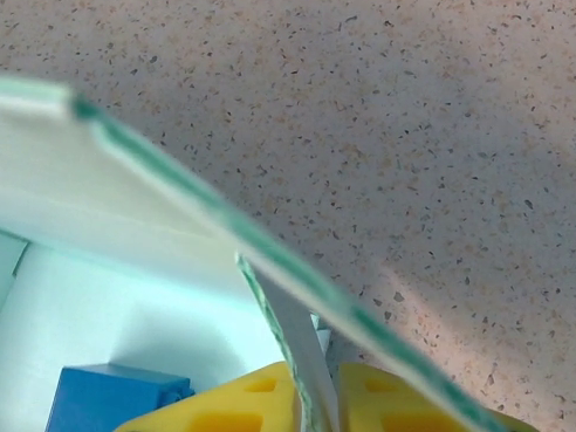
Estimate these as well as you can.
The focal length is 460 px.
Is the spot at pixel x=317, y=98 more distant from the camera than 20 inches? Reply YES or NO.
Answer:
NO.
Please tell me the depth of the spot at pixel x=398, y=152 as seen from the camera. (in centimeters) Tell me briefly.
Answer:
The spot at pixel x=398, y=152 sits 20.7 centimeters from the camera.
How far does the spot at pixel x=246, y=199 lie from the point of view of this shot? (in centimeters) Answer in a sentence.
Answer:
Looking through the camera, the spot at pixel x=246, y=199 is about 21.3 centimeters away.
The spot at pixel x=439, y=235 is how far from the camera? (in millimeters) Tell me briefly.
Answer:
The spot at pixel x=439, y=235 sits 195 millimeters from the camera.
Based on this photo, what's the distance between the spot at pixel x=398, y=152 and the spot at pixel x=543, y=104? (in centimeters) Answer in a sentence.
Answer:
In the real scene, the spot at pixel x=398, y=152 and the spot at pixel x=543, y=104 are separated by 7.1 centimeters, point to point.
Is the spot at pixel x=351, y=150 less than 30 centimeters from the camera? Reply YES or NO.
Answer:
YES.
